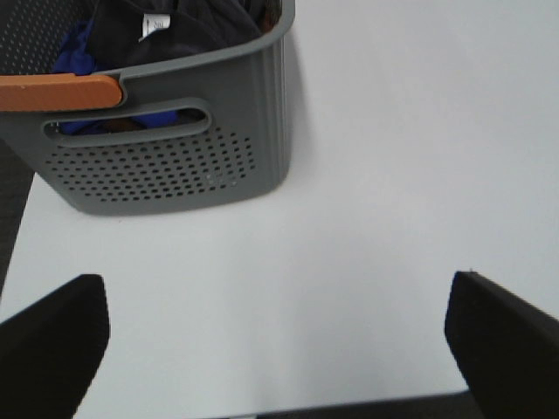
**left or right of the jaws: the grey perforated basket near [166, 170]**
Left

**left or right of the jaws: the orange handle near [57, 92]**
Left

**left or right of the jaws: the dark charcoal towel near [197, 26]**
Left

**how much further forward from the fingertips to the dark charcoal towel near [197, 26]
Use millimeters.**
Roughly 349 mm

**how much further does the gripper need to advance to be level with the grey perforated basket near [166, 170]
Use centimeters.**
Roughly 25.3 cm

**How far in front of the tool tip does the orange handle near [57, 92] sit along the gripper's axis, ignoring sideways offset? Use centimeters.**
Roughly 17.7 cm

